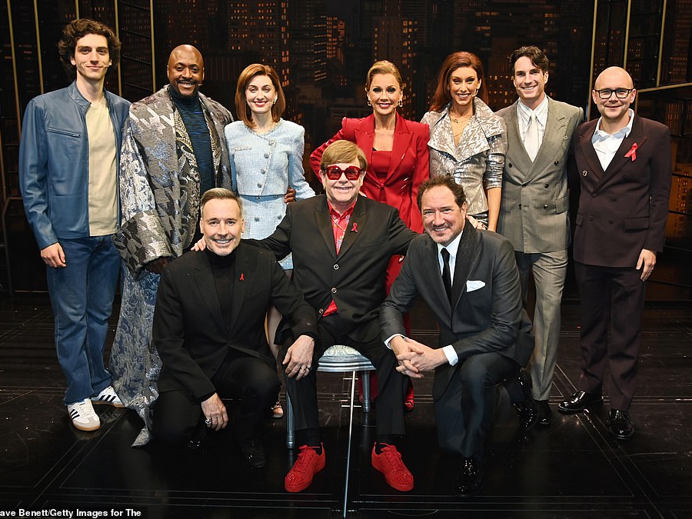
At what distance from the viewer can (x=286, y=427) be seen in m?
3.55

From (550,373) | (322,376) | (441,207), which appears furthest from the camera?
(322,376)

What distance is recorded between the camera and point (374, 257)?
329cm

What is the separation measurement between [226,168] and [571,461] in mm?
2104

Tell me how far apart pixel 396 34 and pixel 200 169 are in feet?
9.80

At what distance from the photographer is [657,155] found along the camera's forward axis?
3377 mm

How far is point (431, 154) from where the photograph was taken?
12.0 feet

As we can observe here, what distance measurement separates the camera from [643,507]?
9.29 feet

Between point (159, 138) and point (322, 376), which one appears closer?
point (159, 138)

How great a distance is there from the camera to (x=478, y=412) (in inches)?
117

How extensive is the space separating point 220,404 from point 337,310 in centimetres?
64

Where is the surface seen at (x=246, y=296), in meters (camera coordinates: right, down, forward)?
(-0.43, 0.16, 3.21)

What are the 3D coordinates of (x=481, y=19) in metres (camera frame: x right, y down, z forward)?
(1.09, -1.92, 5.89)

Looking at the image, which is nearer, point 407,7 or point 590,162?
point 590,162

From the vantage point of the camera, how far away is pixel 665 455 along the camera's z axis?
10.7 feet

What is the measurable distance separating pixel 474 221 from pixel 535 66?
2.60 ft

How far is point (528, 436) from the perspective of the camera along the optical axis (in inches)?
136

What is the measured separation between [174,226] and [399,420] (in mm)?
1383

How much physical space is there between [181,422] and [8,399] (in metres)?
1.31

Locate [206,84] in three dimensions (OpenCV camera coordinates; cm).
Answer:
(-113, -142, 597)

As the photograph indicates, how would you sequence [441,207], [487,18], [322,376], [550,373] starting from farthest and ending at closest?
[487,18] → [322,376] → [550,373] → [441,207]

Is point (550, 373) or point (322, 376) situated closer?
point (550, 373)

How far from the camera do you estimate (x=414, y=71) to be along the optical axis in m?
6.00
